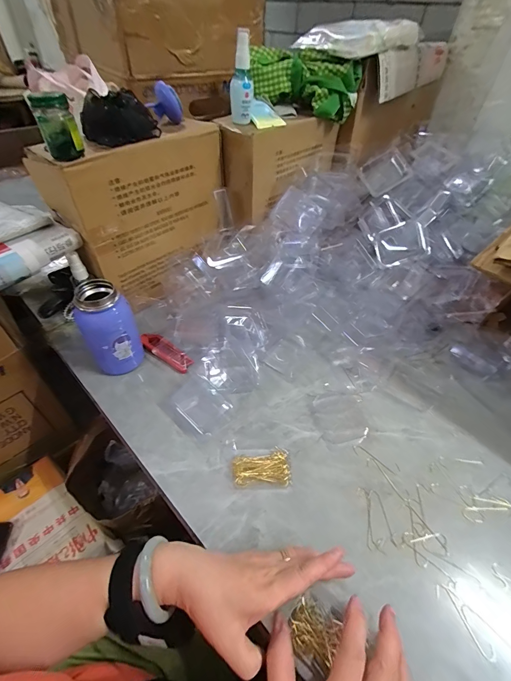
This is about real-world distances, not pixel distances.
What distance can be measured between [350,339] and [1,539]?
0.735m

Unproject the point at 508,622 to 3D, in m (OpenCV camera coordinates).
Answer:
(0.253, 0.282, 0.317)

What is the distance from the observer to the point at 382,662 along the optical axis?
0.839 feet

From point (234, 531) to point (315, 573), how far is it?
11.1cm

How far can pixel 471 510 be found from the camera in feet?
1.272

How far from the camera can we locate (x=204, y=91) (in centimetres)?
69.6

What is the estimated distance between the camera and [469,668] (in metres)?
0.294

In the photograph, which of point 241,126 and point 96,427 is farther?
point 96,427

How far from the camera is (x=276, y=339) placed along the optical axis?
1.863 feet

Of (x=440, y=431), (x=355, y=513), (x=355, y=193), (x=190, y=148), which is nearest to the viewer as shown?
(x=355, y=513)

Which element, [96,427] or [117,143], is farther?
[96,427]

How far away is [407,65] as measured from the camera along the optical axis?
0.665 m

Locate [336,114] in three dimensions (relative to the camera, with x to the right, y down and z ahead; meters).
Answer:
(0.159, -0.448, 0.629)

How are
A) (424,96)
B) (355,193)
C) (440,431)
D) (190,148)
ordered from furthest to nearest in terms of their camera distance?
(424,96)
(355,193)
(190,148)
(440,431)

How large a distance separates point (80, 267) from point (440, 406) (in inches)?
24.27

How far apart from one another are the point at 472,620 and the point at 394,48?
91.0 centimetres

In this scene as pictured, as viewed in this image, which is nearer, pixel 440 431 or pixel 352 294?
pixel 440 431

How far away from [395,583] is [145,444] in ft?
1.095

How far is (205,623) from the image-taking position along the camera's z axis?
0.268m

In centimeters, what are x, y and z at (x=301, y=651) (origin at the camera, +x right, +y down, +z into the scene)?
(4.2, 28.4, 28.9)

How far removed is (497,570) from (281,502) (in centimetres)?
24.1

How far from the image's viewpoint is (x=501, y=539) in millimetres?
367

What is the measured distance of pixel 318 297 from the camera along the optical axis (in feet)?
1.886
